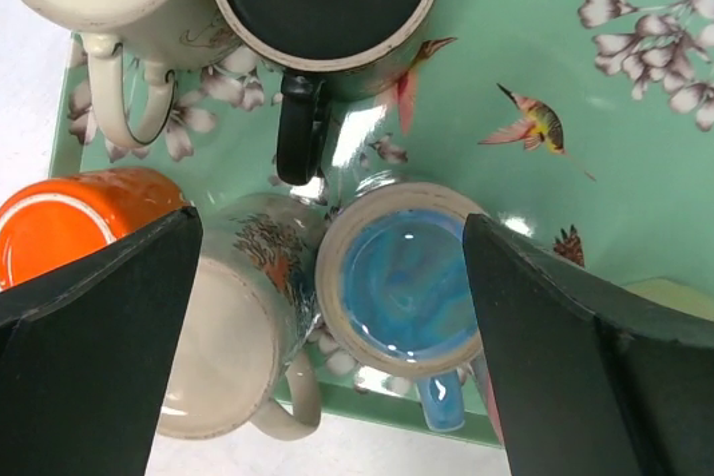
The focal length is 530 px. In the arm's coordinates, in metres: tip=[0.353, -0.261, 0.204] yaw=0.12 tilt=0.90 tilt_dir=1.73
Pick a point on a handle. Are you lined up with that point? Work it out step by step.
Handle: at (103, 50)
Going straight down, the gripper lands at: (346, 207)
Offset right in the picture: about -0.112 m
Offset up in the picture: about 0.070 m
Picture right, in the arm's axes = (cos(yaw), sin(yaw)) = (cos(0.12), sin(0.12)) = (0.993, 0.120)
Picture up, in the arm's axes = (-sin(yaw), cos(yaw)) = (-0.120, 0.993)
Move = offset right * picture right + offset up * picture up = -0.112 * (0.993, 0.120) + 0.070 * (-0.120, 0.993) = (-0.120, 0.056) m
Goal = tip + move = (0.353, -0.261) + (-0.120, 0.056) = (0.233, -0.205) m
Length of the move = sqrt((-0.120)^2 + 0.056^2) = 0.132 m
Lined up (within 0.02 m)? 0.132 >= 0.02, so no
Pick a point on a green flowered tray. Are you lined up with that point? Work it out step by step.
Green flowered tray: at (641, 56)
Going straight down, the gripper lands at: (346, 207)
Offset right in the picture: about 0.173 m
Offset up in the picture: about 0.087 m
Picture right, in the arm's axes = (cos(yaw), sin(yaw)) = (cos(0.12), sin(0.12)) = (0.993, 0.120)
Picture up, in the arm's axes = (-sin(yaw), cos(yaw)) = (-0.120, 0.993)
Move = offset right * picture right + offset up * picture up = 0.173 * (0.993, 0.120) + 0.087 * (-0.120, 0.993) = (0.161, 0.107) m
Goal = tip + move = (0.353, -0.261) + (0.161, 0.107) = (0.514, -0.154) m
Length of the move = sqrt(0.161^2 + 0.107^2) = 0.193 m
Lined up (within 0.02 m)? 0.193 >= 0.02, so no
